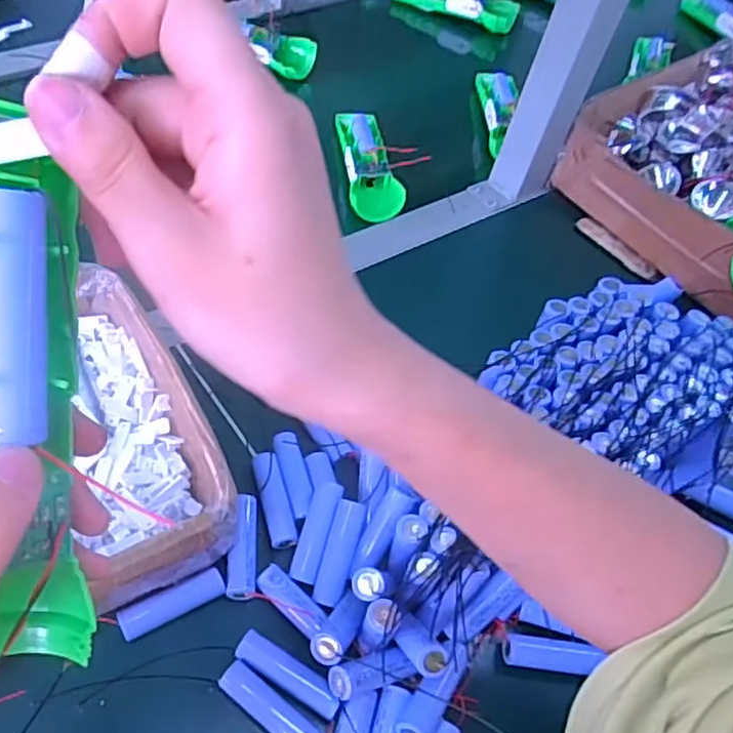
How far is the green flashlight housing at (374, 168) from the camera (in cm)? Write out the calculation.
Edge pixels: (361, 112), (381, 223)
Actual size ~ 11.3 cm
Size in the image = sqrt((381 - 361)**2 + (223 - 112)**2) = 113 px
Focal length ~ 670 px
Depth = focal length * actual size / size in the image = 670 * 11.3 / 113 = 67.0 cm
